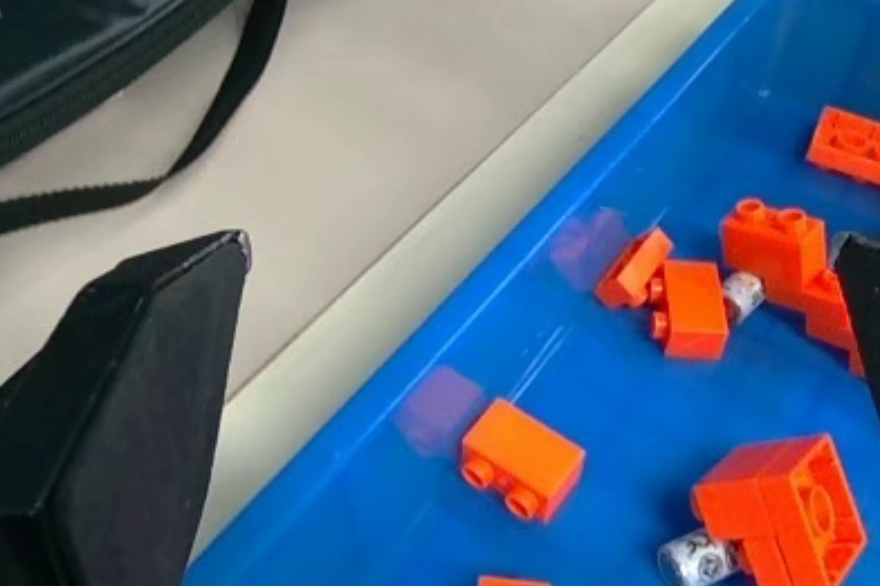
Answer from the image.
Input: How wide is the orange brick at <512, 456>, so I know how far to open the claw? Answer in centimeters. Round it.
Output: 2
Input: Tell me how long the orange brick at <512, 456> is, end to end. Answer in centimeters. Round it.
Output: 3
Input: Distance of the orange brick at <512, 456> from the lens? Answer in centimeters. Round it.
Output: 24
